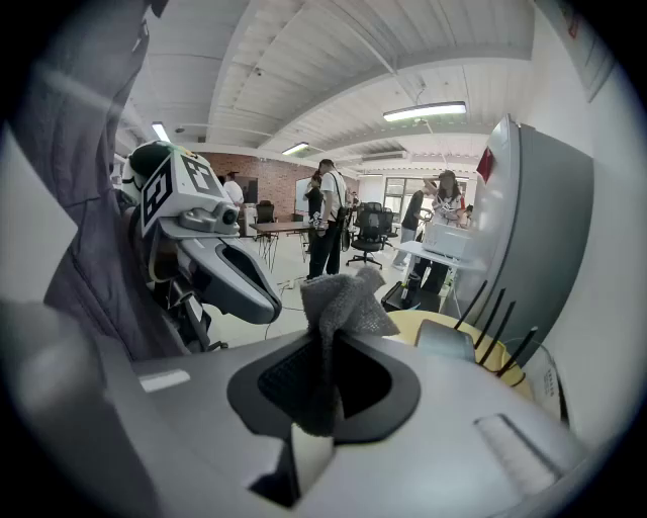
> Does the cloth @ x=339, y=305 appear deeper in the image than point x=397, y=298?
no
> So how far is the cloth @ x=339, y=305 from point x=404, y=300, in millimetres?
1064 millimetres
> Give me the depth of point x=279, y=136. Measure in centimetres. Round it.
321 centimetres
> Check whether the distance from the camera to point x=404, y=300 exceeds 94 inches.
no
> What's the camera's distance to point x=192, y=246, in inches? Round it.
4 inches
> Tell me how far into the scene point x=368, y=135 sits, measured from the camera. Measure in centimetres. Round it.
297 centimetres
